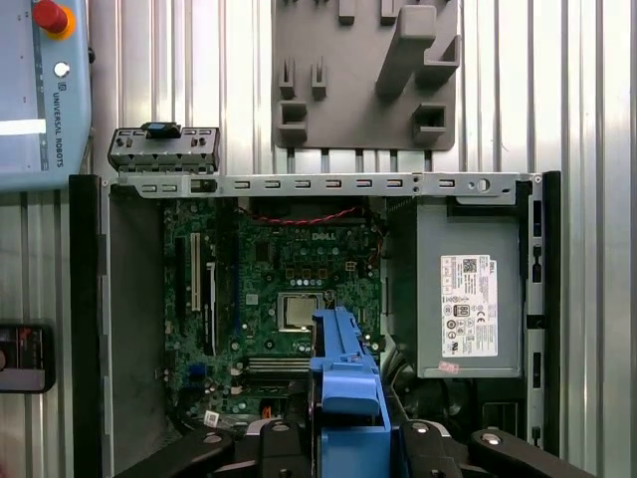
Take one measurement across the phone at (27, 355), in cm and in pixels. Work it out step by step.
Actual span ~ 7.9 cm
Opposite edges: (27, 325), (27, 392)
Span in the image = 392 - 325 = 67 px
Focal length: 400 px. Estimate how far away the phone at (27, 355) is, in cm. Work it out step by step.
Depth = focal length * actual span / span in the image = 400 * 7.9 / 67 = 47.2 cm
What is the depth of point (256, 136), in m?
0.455
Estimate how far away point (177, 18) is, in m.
0.456
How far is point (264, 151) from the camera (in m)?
0.455
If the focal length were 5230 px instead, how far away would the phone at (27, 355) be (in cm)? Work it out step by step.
Depth = focal length * actual span / span in the image = 5230 * 7.9 / 67 = 616.7 cm
